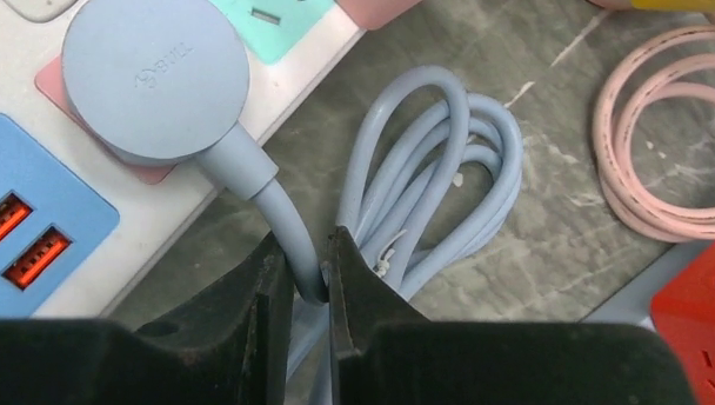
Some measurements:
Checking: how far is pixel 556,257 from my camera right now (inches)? 9.6 in
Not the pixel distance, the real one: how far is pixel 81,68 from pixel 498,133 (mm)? 158 mm
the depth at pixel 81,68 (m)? 0.091 m
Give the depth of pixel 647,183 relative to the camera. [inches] 10.6 in
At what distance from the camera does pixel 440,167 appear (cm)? 18.7 cm
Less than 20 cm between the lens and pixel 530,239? no
